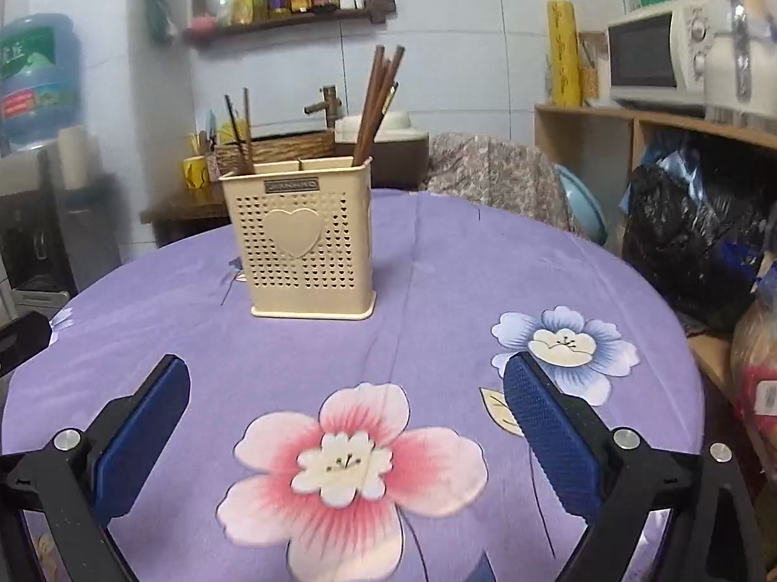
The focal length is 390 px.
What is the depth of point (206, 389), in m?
0.30
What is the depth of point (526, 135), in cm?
130.7
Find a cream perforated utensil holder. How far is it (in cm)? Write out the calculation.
Location: (306, 245)
Edges: (237, 242), (370, 237)
Apparent size = √((370 − 237)² + (242 − 237)²) = 133 px
True size ≈ 13.3 cm
Depth = focal length × true size / apparent size = 390 × 13.3 / 133 = 39.0 cm
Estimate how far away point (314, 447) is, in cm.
23.9
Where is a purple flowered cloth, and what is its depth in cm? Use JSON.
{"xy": [448, 280], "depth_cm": 45.2}
